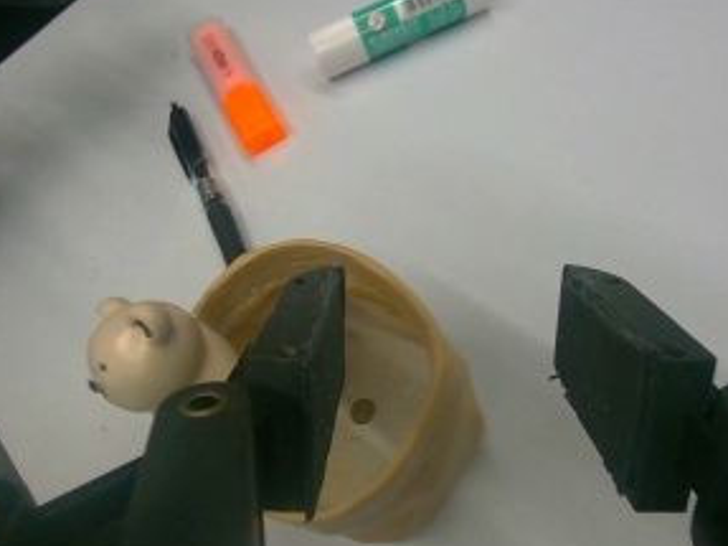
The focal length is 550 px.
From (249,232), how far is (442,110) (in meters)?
0.111

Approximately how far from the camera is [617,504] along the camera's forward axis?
0.545 feet

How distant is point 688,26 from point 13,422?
1.178ft

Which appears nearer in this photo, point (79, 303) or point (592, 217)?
point (592, 217)

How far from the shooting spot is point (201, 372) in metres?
0.132

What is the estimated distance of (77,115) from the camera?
366 mm

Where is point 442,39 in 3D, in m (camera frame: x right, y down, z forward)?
(0.042, -0.125, 0.292)

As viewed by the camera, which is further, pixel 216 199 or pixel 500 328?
pixel 216 199

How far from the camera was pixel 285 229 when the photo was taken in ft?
0.867

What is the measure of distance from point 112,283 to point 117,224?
0.121ft

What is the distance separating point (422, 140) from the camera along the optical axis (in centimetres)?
26.2

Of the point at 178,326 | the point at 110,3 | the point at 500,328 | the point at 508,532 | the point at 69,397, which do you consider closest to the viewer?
the point at 178,326

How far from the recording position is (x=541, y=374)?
0.192m

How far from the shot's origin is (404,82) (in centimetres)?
28.6

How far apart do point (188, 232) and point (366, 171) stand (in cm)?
9.5

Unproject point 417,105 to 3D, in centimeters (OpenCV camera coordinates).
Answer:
(2.7, -8.4, 27.5)

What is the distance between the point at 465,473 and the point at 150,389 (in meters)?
0.109

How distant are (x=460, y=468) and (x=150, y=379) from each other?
0.105m

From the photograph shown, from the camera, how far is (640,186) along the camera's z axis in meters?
0.214

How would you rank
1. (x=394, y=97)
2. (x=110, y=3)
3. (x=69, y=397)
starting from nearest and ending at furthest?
(x=69, y=397)
(x=394, y=97)
(x=110, y=3)

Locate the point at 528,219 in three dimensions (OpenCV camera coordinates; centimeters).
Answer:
(6.8, -2.2, 22.4)

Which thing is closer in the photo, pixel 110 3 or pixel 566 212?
pixel 566 212

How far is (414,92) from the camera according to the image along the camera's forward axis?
0.916 feet
